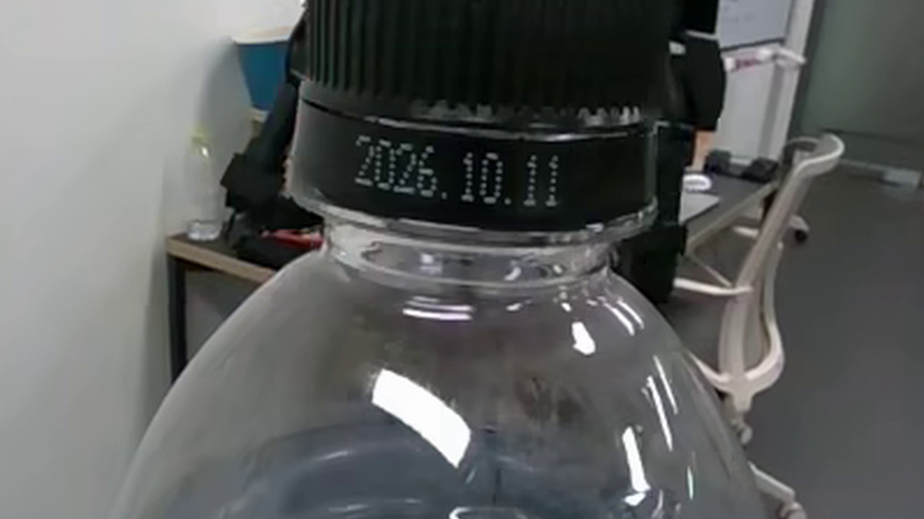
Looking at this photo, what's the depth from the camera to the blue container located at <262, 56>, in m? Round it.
1.72 m
